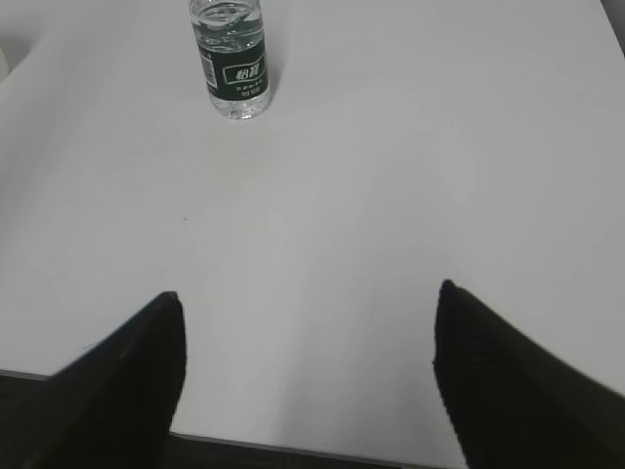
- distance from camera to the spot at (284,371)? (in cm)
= 33.5
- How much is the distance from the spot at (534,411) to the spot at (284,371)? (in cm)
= 27.9
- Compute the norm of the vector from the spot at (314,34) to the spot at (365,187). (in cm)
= 23.1
